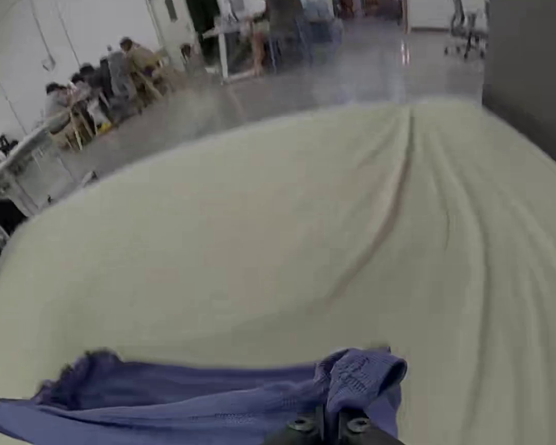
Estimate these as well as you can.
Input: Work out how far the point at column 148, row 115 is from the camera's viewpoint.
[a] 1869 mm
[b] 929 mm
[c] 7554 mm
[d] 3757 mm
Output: [d]
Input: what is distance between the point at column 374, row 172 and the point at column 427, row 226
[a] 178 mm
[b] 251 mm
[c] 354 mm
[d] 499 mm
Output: [a]
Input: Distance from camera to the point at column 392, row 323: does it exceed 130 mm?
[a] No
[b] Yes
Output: [b]
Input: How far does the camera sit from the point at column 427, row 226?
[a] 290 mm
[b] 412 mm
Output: [b]
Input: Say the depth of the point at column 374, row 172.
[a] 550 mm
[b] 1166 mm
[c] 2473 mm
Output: [a]
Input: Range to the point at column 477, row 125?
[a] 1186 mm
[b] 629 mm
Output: [b]
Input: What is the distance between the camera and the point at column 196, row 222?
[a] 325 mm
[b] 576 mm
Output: [b]
